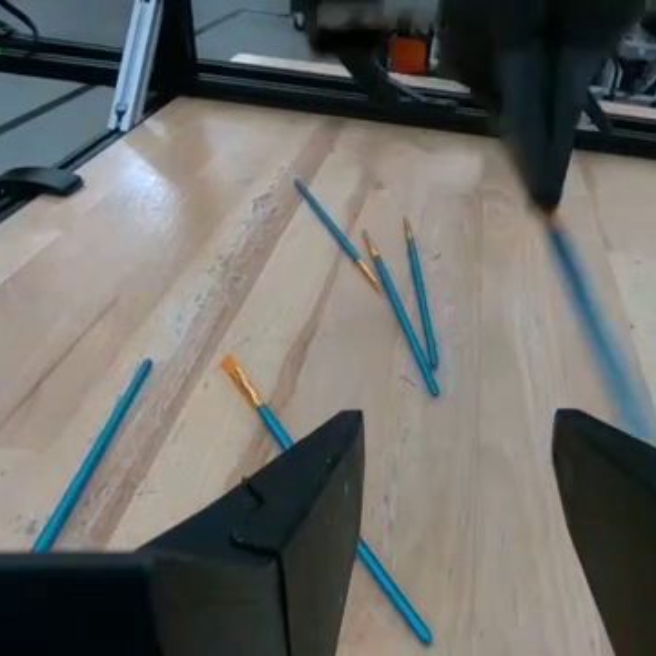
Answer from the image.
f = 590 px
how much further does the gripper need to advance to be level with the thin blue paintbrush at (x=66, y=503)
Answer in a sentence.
The approach depth from the fingertips to the thin blue paintbrush at (x=66, y=503) is about 0.098 m.

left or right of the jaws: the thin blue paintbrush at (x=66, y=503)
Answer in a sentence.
Compared with the jaws, the thin blue paintbrush at (x=66, y=503) is off to the left.

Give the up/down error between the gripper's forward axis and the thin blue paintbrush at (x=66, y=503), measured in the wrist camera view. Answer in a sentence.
The vertical component of the thin blue paintbrush at (x=66, y=503)'s offset from the gripper axis, in the wrist image, is 0.091 m down.

